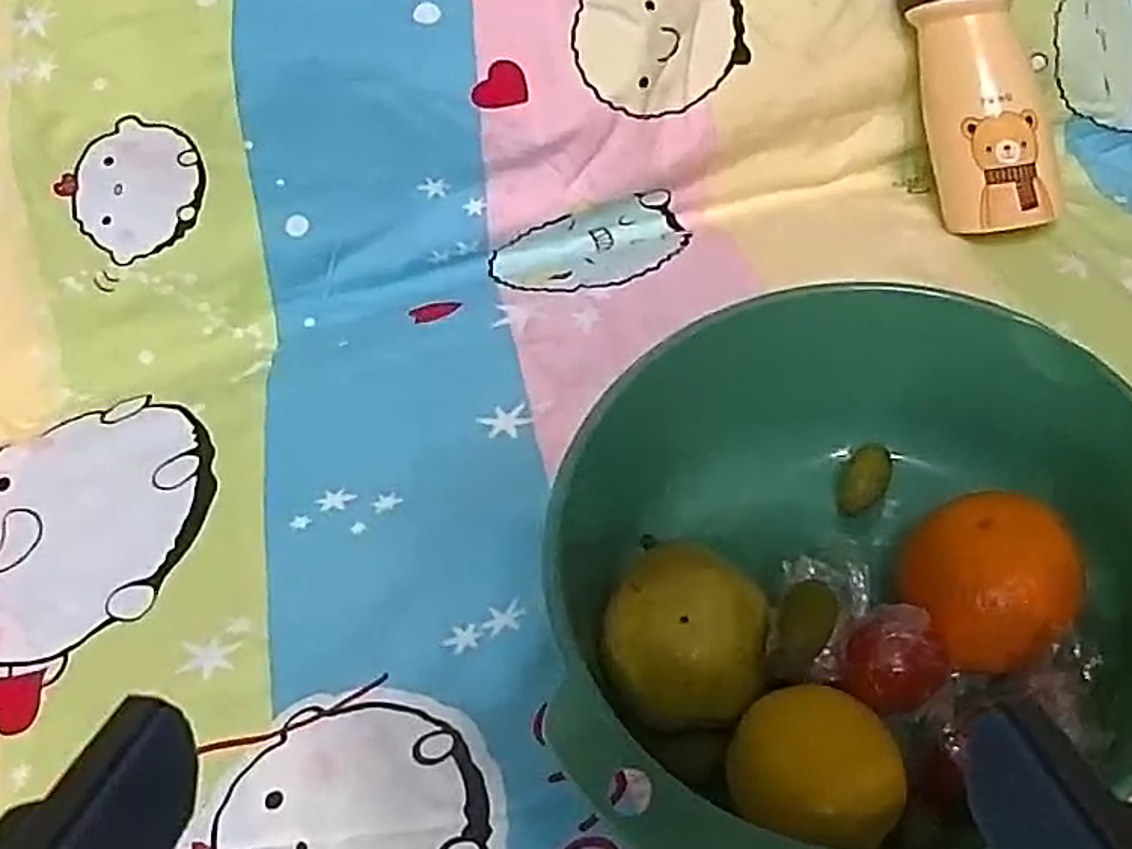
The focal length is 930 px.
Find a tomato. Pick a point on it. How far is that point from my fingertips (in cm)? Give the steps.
Where the fingertips would meet: at (591, 683), depth ≈ 13.1 cm
Tomato: at (894, 664), depth ≈ 26.2 cm
Forward = object depth − fingertip depth = 26.2 − 13.1 = 13.1 cm
Right of the fingertips ≈ 9.1 cm
Down from the fingertips ≈ 3.2 cm
Straight-line distance = √(forward² + right² + down²) = √(13.1² + 9.1² + 3.2²) = 16.3 cm
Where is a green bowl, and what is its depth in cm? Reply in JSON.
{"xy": [727, 432], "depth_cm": 33.9}
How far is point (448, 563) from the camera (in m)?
0.35
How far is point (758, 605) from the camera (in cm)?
28.1
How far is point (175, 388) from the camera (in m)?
0.44
